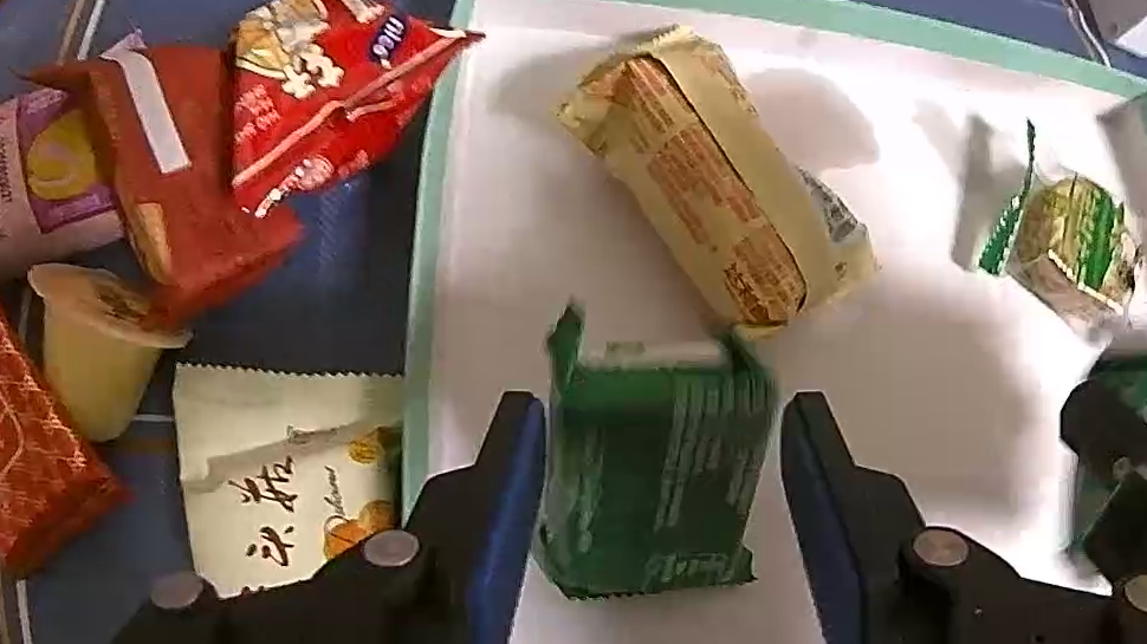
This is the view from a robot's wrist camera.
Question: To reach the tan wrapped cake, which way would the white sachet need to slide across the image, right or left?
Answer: right

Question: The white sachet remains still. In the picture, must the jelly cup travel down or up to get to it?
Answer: down

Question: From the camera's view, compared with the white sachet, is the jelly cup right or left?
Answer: left

